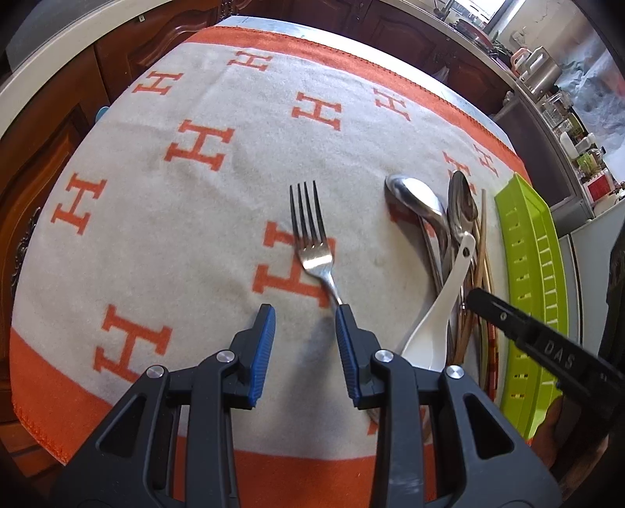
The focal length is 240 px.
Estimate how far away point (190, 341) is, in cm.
11.2
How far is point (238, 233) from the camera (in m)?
0.141
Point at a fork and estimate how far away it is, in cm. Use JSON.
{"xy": [313, 251], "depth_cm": 14.7}
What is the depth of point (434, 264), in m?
0.163
